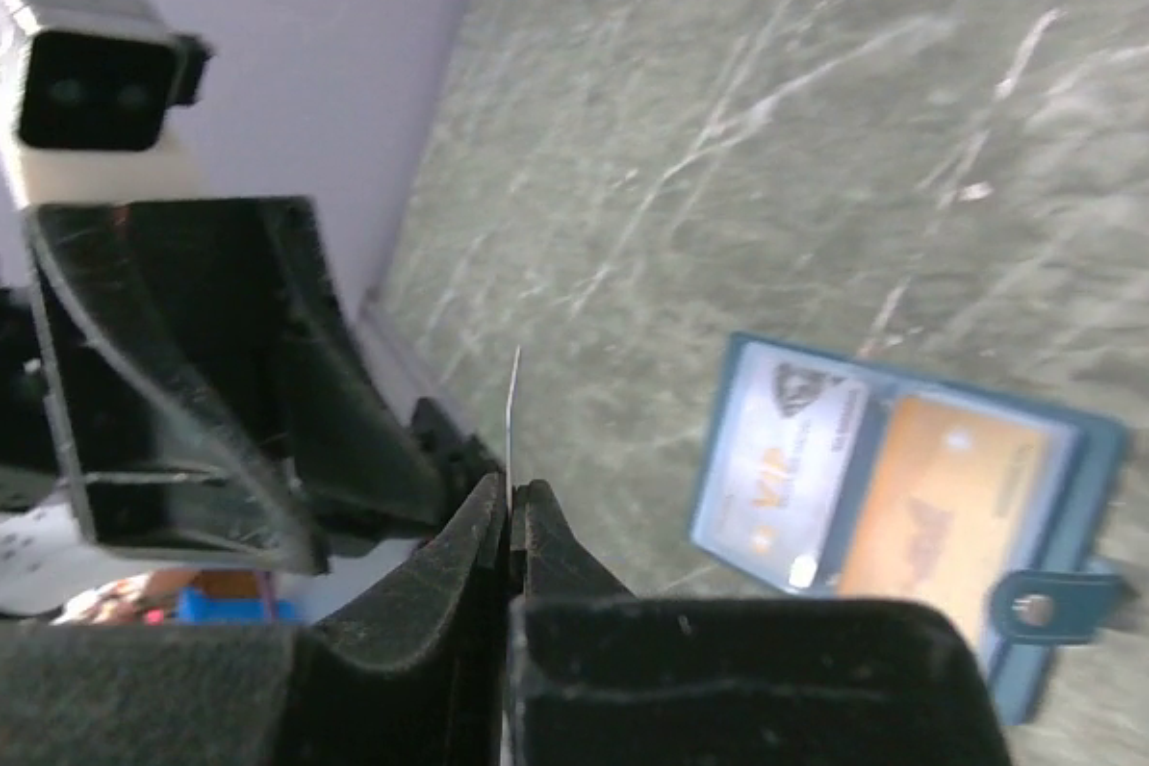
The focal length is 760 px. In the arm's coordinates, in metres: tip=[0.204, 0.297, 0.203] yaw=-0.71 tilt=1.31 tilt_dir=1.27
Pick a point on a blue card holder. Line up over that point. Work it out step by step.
Blue card holder: pixel (1047, 595)
Going straight down, the gripper lands at: (992, 515)
Offset right in the picture ≈ 0.015 m
Offset up in the picture ≈ -0.025 m
Picture right, in the arm's axes = (cos(yaw), sin(yaw)) = (cos(-0.71), sin(-0.71)) = (0.758, -0.652)
Picture up, in the arm's axes = (-sin(yaw), cos(yaw)) = (0.652, 0.758)
Move = offset right × picture right + offset up × picture up = 0.015 × (0.758, -0.652) + (-0.025) × (0.652, 0.758) = (-0.005, -0.029) m
Goal = tip + move = (0.204, 0.297) + (-0.005, -0.029) = (0.199, 0.268) m
Length of the move = √((-0.005)² + (-0.029)²) = 0.029 m
Already lined up (within 0.02 m)? 0.029 ≥ 0.02, so no
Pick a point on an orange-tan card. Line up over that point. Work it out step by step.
Orange-tan card: pixel (959, 470)
Going straight down, the gripper lands at: (992, 515)
Offset right in the picture ≈ -0.009 m
Offset up in the picture ≈ 0.016 m
Picture right, in the arm's axes = (cos(yaw), sin(yaw)) = (cos(-0.71), sin(-0.71)) = (0.758, -0.652)
Picture up, in the arm's axes = (-sin(yaw), cos(yaw)) = (0.652, 0.758)
Move = offset right × picture right + offset up × picture up = -0.009 × (0.758, -0.652) + 0.016 × (0.652, 0.758) = (0.004, 0.018) m
Goal = tip + move = (0.204, 0.297) + (0.004, 0.018) = (0.208, 0.315) m
Length of the move = √(0.004² + 0.018²) = 0.018 m
Already lined up (within 0.02 m)? 0.018 < 0.02, so yes
